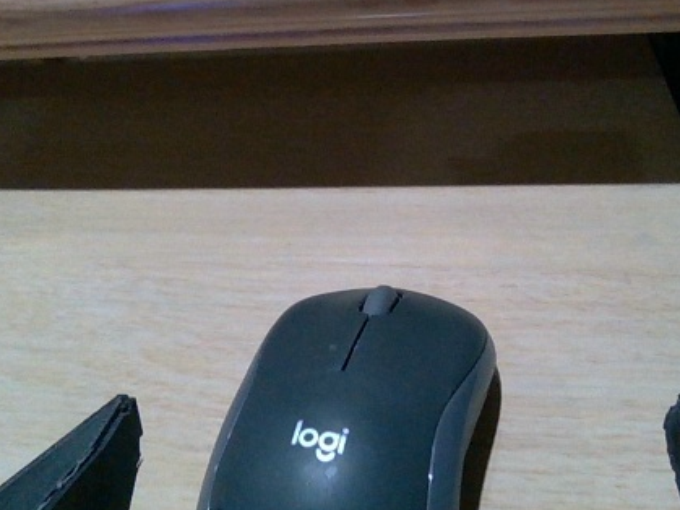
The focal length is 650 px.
(1) The point at (413, 315): more than 2 inches from the lens or not?
A: Yes
B: No
Solution: A
(2) Please compare the dark grey cordless mouse near (348, 463) and the pale pull-out tray near (20, 302) and say which is nearer to the camera.
A: the pale pull-out tray
B: the dark grey cordless mouse
Solution: B
(3) In terms of distance to the camera, which is greater: the point at (5, 312) or the point at (177, 462)?
A: the point at (5, 312)
B: the point at (177, 462)
Solution: A
(4) what depth is the point at (163, 315) at
A: 8.1 inches
B: 11.4 inches
Solution: A
(5) What's farther from the viewpoint: the point at (492, 231) or the point at (78, 189)?
A: the point at (492, 231)
B: the point at (78, 189)
Solution: B
(6) Find the distance between the point at (361, 346) and the camera.
A: 1.6 inches
B: 5.7 inches
C: 3.0 inches
Solution: B
(7) Estimate the real-world distance between the point at (5, 312) and the point at (163, 315).
A: 2.2 inches
B: 3.8 inches
Solution: A
(8) Tell me the distance between the point at (492, 231) and the pale pull-out tray near (20, 302).
A: 11.5 inches
B: 6.4 inches
Solution: B
